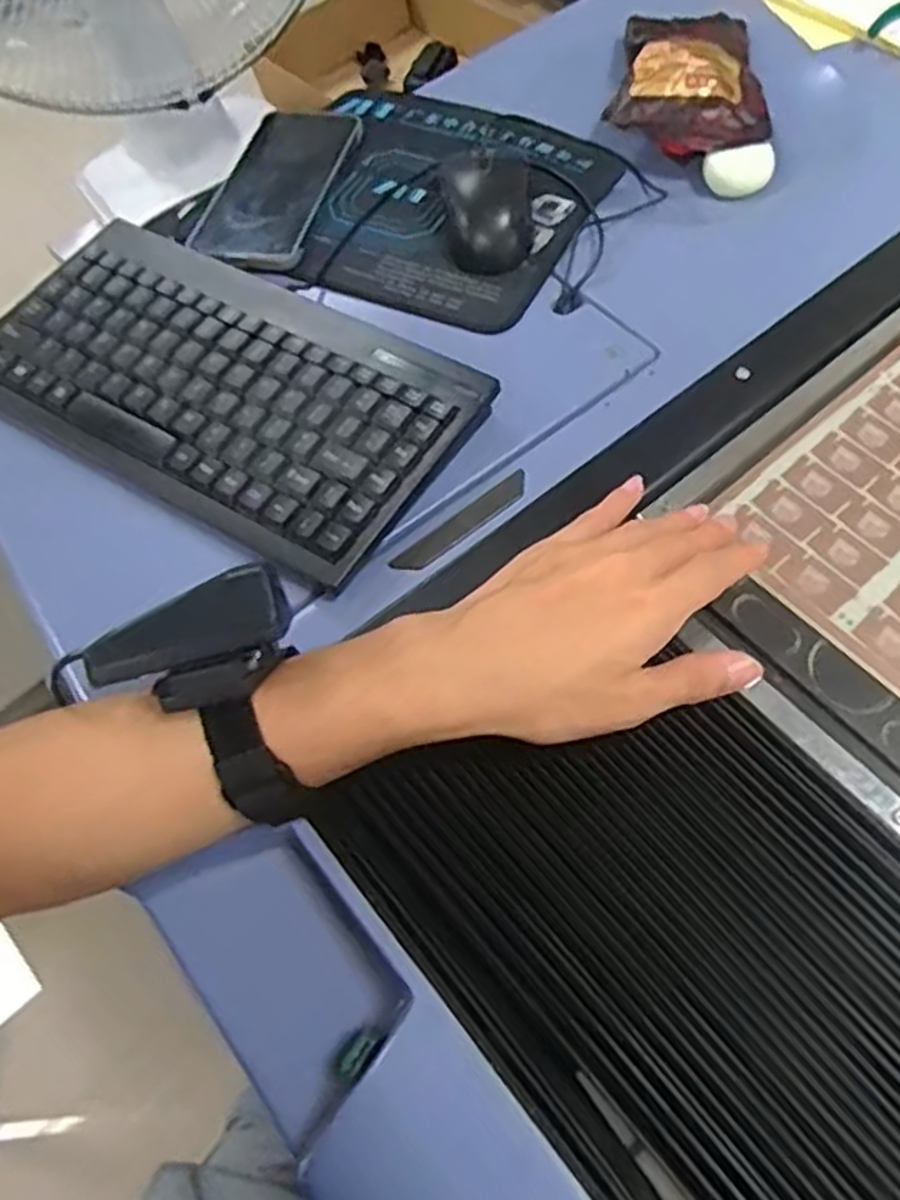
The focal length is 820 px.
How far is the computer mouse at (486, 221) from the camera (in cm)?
52.6
